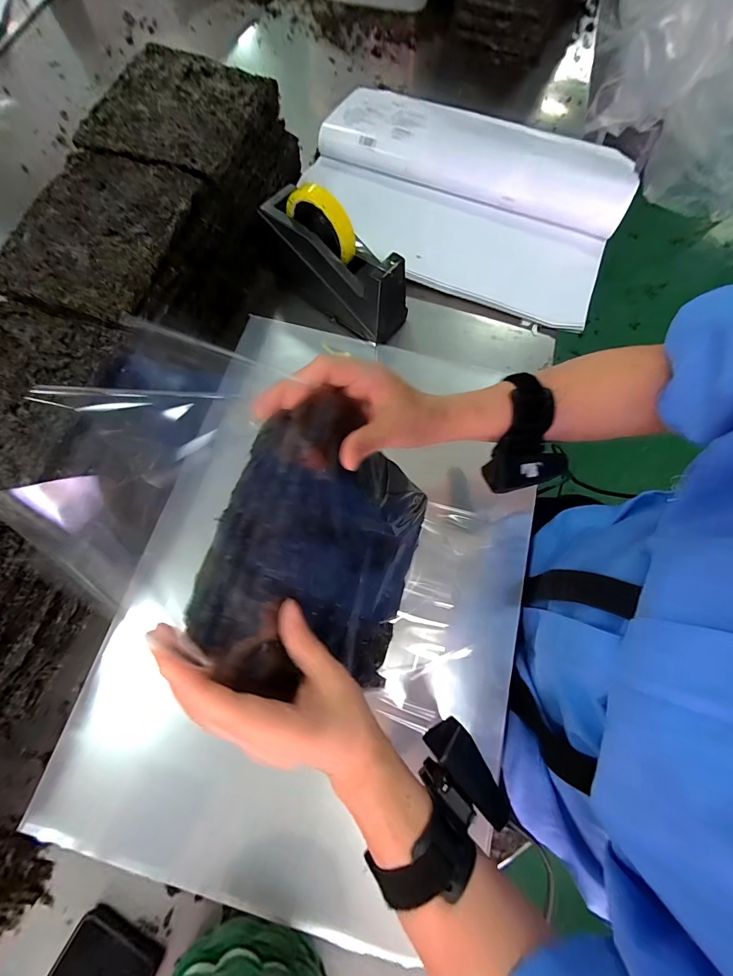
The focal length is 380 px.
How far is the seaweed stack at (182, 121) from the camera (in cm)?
51.4
